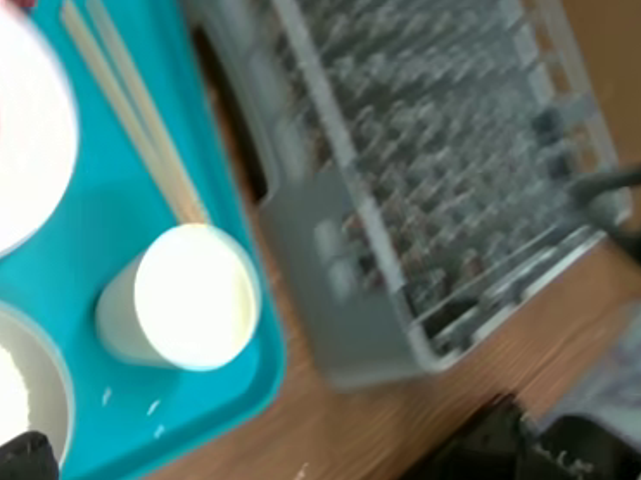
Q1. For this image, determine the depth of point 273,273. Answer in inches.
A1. 18.0 in

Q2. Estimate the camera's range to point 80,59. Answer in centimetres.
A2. 38.4 cm

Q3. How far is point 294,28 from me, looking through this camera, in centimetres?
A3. 40.2 cm

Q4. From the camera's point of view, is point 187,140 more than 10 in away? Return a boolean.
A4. True

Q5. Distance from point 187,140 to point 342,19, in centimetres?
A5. 23.1 cm

